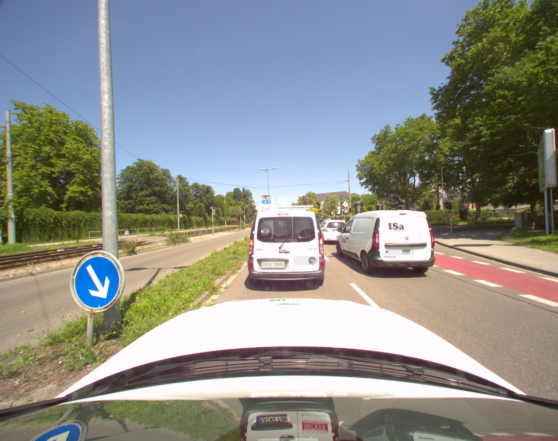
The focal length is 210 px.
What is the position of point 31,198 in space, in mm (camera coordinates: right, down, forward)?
(-29172, -2403, 24190)

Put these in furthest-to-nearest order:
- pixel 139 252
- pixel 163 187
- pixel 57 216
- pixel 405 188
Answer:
1. pixel 163 187
2. pixel 405 188
3. pixel 57 216
4. pixel 139 252

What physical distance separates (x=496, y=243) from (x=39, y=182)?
40.5 meters

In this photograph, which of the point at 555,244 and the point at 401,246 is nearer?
the point at 401,246

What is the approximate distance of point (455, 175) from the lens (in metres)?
38.4

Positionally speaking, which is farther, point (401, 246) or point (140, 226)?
point (140, 226)

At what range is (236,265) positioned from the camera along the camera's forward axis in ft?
21.5

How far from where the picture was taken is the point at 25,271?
759cm

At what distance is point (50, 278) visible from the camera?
21.3 feet

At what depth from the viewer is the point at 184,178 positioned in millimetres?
43619

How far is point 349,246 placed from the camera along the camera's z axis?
736 cm

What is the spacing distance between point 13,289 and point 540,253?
16475mm

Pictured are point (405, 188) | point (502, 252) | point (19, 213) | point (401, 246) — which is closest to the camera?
point (401, 246)

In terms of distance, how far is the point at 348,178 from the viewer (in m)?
40.3

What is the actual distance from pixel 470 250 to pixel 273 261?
30.9 feet

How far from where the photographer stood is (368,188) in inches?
1813

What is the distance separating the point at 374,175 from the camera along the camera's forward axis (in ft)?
141

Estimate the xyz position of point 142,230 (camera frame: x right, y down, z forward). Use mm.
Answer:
(-21478, 1651, 31908)

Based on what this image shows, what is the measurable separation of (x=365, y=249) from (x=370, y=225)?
681 mm

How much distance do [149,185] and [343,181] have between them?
39.4m

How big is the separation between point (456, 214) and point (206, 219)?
65217 millimetres

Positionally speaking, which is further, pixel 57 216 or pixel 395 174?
pixel 395 174

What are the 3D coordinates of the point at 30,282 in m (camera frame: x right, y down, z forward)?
(-7.27, 1.80, 6.02)
